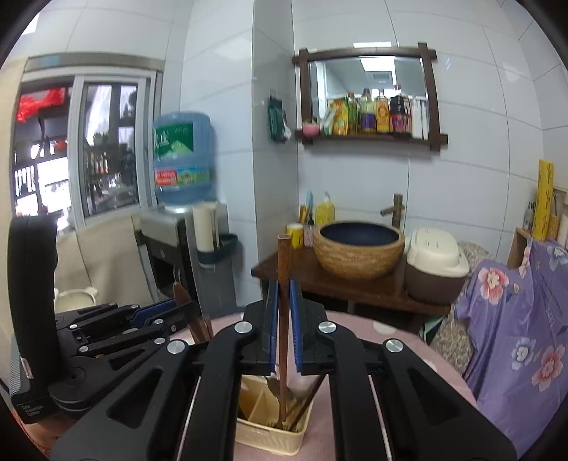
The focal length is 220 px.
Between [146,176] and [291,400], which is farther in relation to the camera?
[146,176]

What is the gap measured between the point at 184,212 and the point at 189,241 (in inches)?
4.41

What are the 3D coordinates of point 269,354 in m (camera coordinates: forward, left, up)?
(0.068, 0.005, -0.044)

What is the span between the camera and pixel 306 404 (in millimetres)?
205

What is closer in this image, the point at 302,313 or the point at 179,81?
the point at 302,313

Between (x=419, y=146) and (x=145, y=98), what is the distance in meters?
1.357

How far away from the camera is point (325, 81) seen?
3.137ft

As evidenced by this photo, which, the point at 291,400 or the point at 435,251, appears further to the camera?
the point at 435,251

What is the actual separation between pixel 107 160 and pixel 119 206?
0.247m

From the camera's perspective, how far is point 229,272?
1.029m

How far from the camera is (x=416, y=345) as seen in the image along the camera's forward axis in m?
0.421

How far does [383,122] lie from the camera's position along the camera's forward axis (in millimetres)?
815

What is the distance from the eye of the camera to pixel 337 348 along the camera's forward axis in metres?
0.066

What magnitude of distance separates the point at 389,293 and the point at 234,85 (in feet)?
3.316

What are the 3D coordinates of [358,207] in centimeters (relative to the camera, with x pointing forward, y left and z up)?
(106.8, -38.0, 11.4)

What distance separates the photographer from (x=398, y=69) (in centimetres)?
75.3

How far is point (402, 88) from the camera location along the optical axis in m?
0.781

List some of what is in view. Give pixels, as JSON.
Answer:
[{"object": "single brown chopstick", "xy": [282, 319]}]
